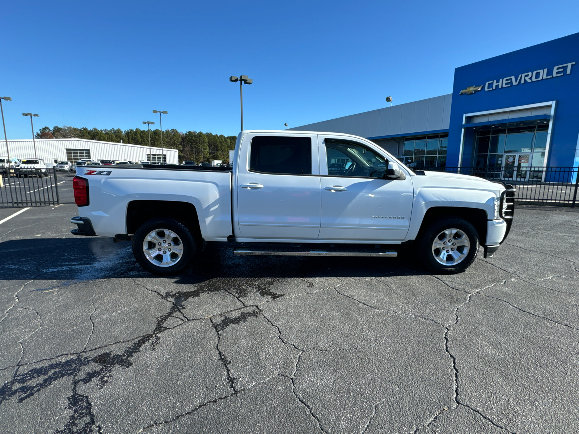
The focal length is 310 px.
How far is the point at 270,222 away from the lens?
429cm

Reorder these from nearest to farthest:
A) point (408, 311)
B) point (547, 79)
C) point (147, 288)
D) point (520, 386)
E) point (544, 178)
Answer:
point (520, 386) → point (408, 311) → point (147, 288) → point (544, 178) → point (547, 79)

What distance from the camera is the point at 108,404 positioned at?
2.11 metres

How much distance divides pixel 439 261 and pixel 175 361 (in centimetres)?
373

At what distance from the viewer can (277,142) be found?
443 cm

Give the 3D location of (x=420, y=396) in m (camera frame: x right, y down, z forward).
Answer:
(0.93, 1.28, 2.19)

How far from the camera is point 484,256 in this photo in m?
4.52

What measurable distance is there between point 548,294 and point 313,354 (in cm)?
329

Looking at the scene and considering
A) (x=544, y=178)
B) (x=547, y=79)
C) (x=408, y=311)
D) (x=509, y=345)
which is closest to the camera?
(x=509, y=345)

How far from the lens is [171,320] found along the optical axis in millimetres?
3223

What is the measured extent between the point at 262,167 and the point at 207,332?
7.54 feet

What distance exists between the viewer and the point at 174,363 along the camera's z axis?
2.55 m

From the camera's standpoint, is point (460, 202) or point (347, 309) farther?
point (460, 202)

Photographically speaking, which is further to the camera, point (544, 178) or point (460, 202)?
point (544, 178)

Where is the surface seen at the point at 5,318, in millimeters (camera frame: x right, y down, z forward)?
(-2979, 1063, 3250)

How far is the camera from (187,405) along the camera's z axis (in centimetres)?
210

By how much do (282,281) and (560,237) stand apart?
21.9ft

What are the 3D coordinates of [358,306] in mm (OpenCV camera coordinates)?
(788, 1029, 3555)

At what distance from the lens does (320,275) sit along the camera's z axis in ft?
14.8

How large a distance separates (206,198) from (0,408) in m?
2.72

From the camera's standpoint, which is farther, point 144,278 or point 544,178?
point 544,178

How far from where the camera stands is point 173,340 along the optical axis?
287 cm

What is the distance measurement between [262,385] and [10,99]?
5203 centimetres
